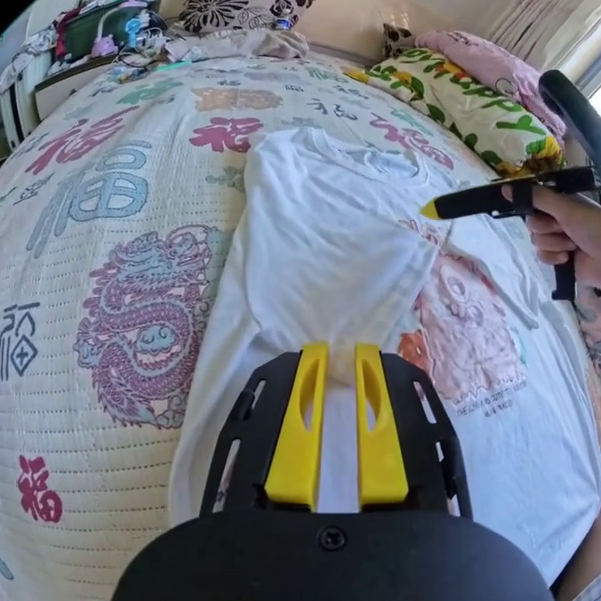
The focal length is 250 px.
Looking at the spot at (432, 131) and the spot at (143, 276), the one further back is the spot at (432, 131).
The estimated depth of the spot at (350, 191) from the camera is 30.3 cm.
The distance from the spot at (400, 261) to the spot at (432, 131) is 69.5 cm.
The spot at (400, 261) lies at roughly 24.3 cm from the camera.
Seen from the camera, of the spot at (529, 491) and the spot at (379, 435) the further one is the spot at (529, 491).
